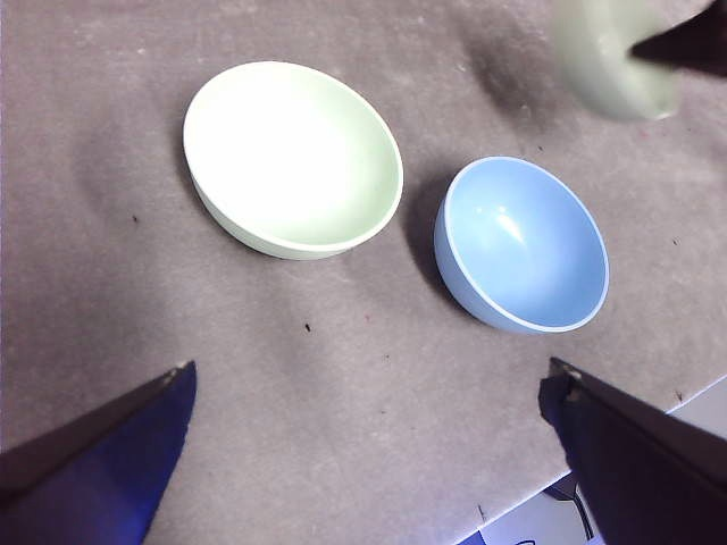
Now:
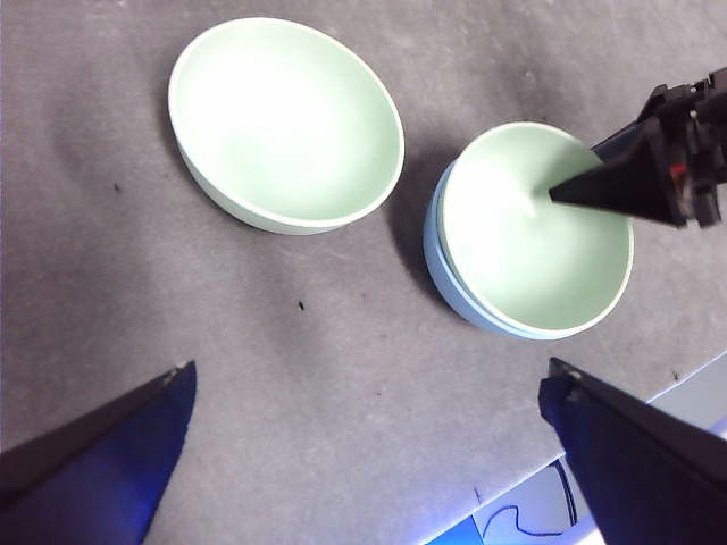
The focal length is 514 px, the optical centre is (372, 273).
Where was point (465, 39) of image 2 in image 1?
[462, 76]
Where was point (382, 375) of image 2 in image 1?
[385, 394]
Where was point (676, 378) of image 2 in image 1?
[680, 399]
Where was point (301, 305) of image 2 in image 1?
[307, 327]
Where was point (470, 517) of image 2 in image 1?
[477, 534]
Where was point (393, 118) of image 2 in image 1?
[392, 149]
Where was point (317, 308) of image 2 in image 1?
[322, 329]
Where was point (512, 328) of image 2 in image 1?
moved
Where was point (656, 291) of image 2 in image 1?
[656, 312]
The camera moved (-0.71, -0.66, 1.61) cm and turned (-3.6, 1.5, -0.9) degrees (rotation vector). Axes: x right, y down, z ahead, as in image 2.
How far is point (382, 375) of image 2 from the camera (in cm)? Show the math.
Same point in image 1: (385, 394)
Lens distortion: small
With the camera's turn undone = (385, 394) rotated by (3.6, -1.5, 0.9) degrees = (370, 360)
Parallax in y = 360 - 375 = -15 px
Pixels from centre = 360 - 273 = 87 px
Depth = (focal length × move down - pixels from centre × move ahead) / parallax = (514 × (-0.66) - 87 × 1.61) / (-15) = (-339.24 - 140.07) / (-15) = -479.31 / (-15) = 32.0 cm
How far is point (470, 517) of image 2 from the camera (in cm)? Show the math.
Same point in image 1: (477, 534)
Lens distortion: small
With the camera's turn undone = (477, 534) rotated by (3.6, -1.5, 0.9) degrees = (456, 495)
Parallax in y = 495 - 517 = -22 px
Pixels from centre = 495 - 273 = 222 px
Depth = (focal length × move down - pixels from centre × move ahead) / parallax = (514 × (-0.66) - 222 × 1.61) / (-22) = (-339.24 - 357.42) / (-22) = -696.66 / (-22) = 31.7 cm
